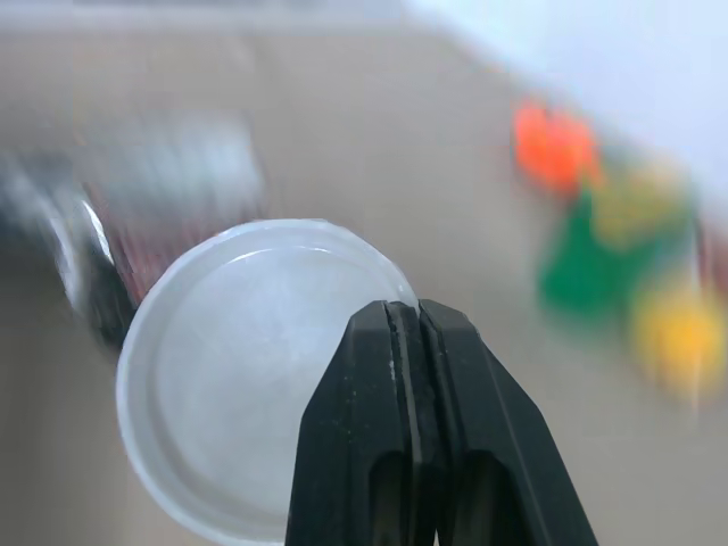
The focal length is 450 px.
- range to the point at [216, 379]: 108 mm
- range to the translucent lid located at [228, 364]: 110 mm
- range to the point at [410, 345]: 74 mm
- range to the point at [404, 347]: 73 mm
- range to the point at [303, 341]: 112 mm
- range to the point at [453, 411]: 61 mm
